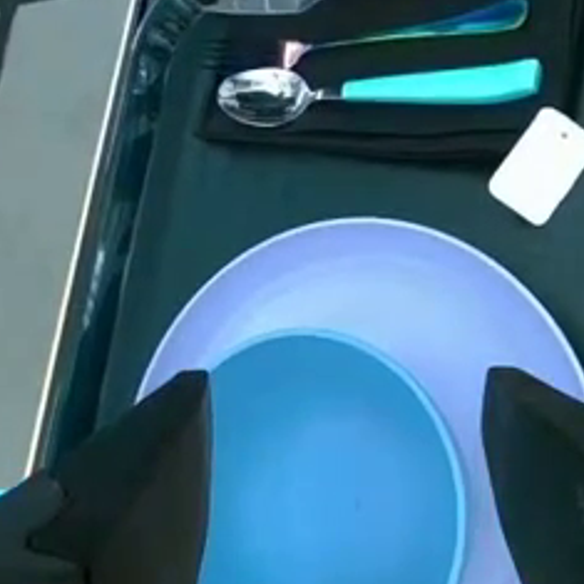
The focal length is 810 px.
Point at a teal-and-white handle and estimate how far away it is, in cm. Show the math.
Position in the image: (500, 83)
Edge pixels: (357, 99), (539, 77)
Span in pixels = √((539 - 357)² + (99 - 77)²) = 183 px
True span ≈ 10.2 cm
Distance = focal length × true span / span in pixels = 810 × 10.2 / 183 = 45.1 cm
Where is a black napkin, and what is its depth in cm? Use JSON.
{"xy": [411, 132], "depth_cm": 43.7}
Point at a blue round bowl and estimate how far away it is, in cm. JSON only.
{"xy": [334, 547], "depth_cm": 38.1}
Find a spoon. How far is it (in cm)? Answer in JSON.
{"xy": [262, 95], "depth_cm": 49.6}
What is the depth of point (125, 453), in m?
0.079
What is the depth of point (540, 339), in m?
0.359
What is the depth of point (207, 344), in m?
0.450
